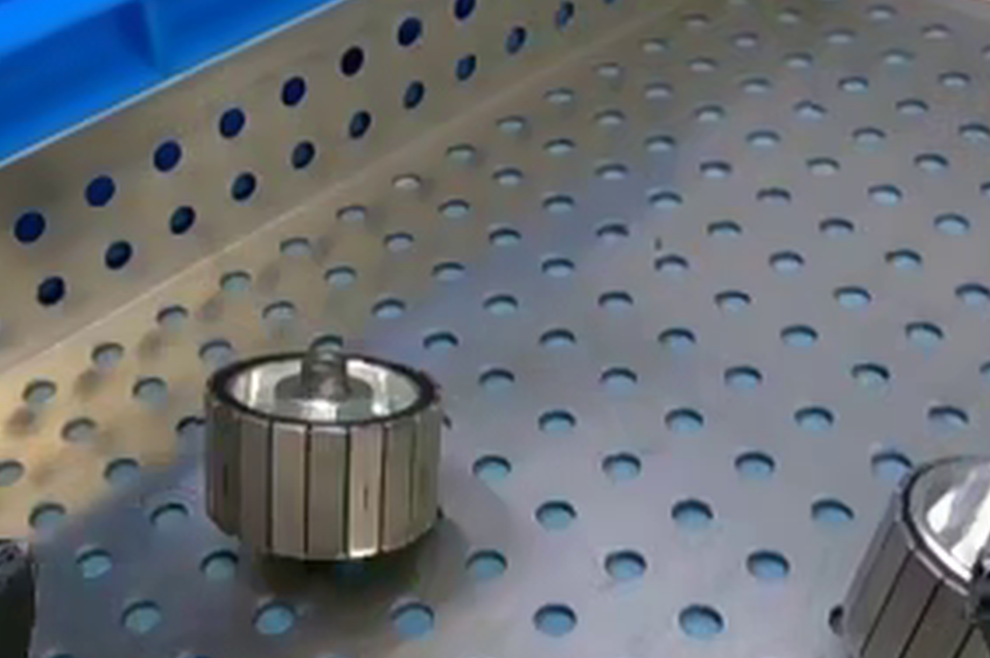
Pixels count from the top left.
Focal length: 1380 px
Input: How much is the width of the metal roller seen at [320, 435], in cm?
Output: 3.4
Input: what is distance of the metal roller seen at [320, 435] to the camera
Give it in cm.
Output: 19.2
